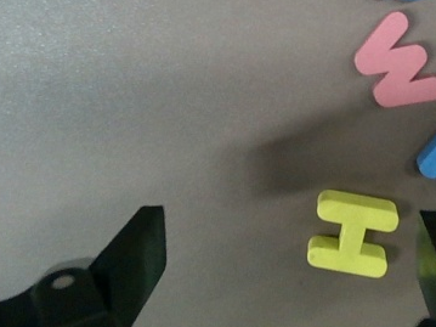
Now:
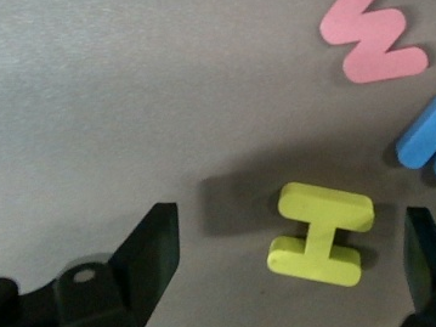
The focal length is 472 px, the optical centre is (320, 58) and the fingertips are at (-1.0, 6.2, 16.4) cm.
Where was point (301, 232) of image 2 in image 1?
[335, 231]
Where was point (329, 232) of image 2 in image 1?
[360, 232]
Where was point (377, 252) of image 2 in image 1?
[400, 248]
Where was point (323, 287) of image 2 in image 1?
[354, 278]
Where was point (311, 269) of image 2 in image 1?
[344, 263]
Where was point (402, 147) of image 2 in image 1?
[423, 160]
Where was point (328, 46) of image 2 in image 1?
[360, 75]
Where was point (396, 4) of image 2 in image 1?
[418, 39]
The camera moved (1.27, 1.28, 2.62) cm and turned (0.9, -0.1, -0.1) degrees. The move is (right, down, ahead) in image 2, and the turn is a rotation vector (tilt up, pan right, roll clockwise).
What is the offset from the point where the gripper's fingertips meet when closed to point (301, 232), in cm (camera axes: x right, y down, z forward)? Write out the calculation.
Same point in image 1: (335, 231)
Lens distortion: small
Corrected for the turn = (335, 231) rotated by (-0.9, 0.1, 0.1) degrees = (336, 239)
Parallax in x = 336 - 301 = 35 px
Pixels from centre = 336 - 320 = 16 px
Depth = (focal length × move right - pixels from centre × move ahead) / parallax = (472 × 1.27 - 16 × 2.62) / 35 = (599.44 - 41.92) / 35 = 557.52 / 35 = 15.9 cm
Right of the camera = (x - centre x) × depth / focal length = (301 - 320) × 15.9 / 472 = -0.6 cm
Down from the camera = (y - centre y) × depth / focal length = (232 - 58) × 15.9 / 472 = 5.9 cm
From the fingertips = (right, down, depth) - fingertips = (-0.6, 5.9, 15.9) - (-1.0, 6.2, 16.4) = (0.4, -0.3, -0.5) cm
Between the fingers? yes
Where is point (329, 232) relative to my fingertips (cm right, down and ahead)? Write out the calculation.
Same point in image 1: (360, 232)
Lens distortion: small
Corrected for the turn = (360, 232) rotated by (-0.9, 0.1, 0.1) degrees = (361, 241)
Parallax in x = 361 - 329 = 32 px
Pixels from centre = 361 - 320 = 41 px
Depth = (focal length × move right - pixels from centre × move ahead) / parallax = (472 × 1.27 - 41 × 2.62) / 32 = (599.44 - 107.42) / 32 = 492.02 / 32 = 15.4 cm
Right of the camera = (x - centre x) × depth / focal length = (329 - 320) × 15.4 / 472 = 0.3 cm
Down from the camera = (y - centre y) × depth / focal length = (232 - 58) × 15.4 / 472 = 5.7 cm
From the fingertips = (right, down, depth) - fingertips = (0.3, 5.7, 15.4) - (-1.0, 6.2, 16.4) = (1.3, -0.5, -1.0) cm
Between the fingers? yes
